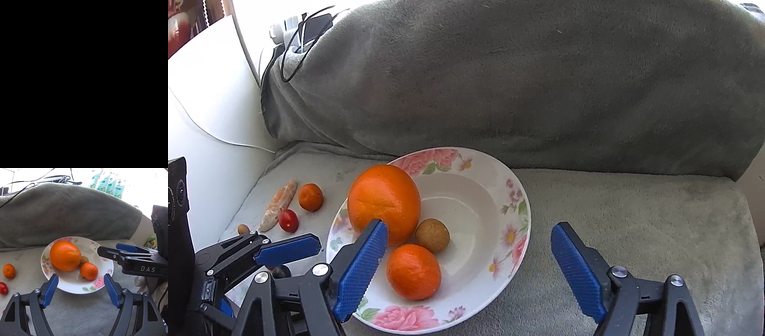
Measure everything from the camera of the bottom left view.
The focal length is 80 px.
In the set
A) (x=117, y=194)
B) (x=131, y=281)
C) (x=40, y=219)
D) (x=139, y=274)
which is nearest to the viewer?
(x=139, y=274)

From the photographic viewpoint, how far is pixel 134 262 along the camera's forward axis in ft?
0.245

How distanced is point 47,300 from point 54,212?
19.0 cm

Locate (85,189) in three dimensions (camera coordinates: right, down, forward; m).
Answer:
(0.006, -0.178, 0.173)

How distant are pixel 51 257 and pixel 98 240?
225 millimetres

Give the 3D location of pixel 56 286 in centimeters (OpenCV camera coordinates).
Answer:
(-3.8, 4.9, 9.9)

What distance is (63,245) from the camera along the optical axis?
157 mm

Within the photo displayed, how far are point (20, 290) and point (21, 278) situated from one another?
0.103 ft

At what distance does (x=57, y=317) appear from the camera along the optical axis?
103mm

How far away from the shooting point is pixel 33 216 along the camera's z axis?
0.154 m

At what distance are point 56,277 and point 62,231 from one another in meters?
0.168

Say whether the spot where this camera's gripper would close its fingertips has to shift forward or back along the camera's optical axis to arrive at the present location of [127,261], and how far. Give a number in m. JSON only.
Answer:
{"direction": "back", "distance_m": 0.053}

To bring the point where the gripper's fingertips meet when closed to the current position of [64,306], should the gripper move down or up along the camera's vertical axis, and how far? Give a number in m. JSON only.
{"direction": "down", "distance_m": 0.067}

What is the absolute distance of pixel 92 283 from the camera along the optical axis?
0.157 metres

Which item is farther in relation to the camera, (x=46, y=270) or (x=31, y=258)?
(x=31, y=258)

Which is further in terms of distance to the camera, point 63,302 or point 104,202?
point 104,202

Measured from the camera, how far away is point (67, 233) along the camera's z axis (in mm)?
251

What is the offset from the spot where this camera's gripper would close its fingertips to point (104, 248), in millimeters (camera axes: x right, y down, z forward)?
(39, -44, 1)

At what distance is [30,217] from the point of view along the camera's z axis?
0.154m

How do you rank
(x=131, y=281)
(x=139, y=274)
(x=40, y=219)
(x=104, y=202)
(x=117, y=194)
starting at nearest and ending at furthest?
(x=139, y=274) → (x=40, y=219) → (x=131, y=281) → (x=104, y=202) → (x=117, y=194)

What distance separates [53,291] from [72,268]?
77 mm

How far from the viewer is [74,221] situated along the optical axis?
0.227 metres

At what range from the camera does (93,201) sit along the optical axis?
0.201m

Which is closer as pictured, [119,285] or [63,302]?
[119,285]

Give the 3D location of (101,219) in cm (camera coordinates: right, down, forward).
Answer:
(6.3, -11.5, 26.2)

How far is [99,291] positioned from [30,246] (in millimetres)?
248

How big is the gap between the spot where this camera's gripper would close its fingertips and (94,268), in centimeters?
4.2
